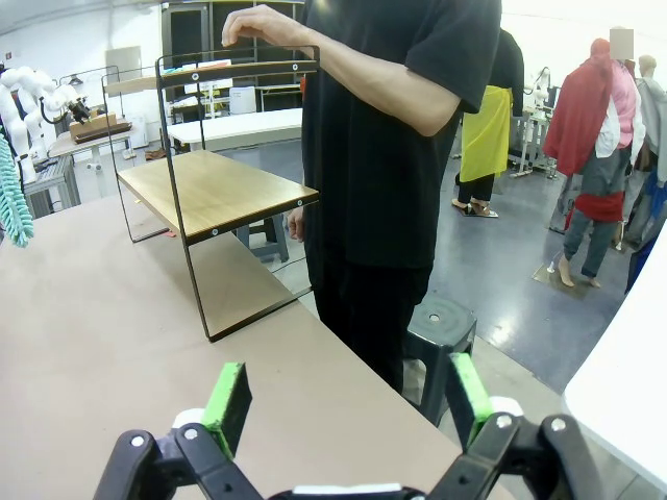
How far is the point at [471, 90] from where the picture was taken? ~45.6 cm.
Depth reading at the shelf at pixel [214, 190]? ~53.8 cm.
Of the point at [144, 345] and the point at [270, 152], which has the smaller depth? The point at [144, 345].
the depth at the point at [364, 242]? ~64.2 cm.
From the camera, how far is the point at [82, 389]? ~39.4 cm.
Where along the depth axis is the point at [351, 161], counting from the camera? ~59.4 cm.
